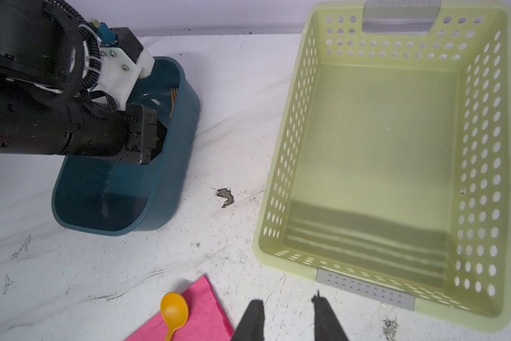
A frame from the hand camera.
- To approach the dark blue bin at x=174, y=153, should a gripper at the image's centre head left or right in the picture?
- left
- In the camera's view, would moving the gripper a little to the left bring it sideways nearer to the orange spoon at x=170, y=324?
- yes
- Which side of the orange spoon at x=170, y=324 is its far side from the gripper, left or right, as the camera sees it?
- left
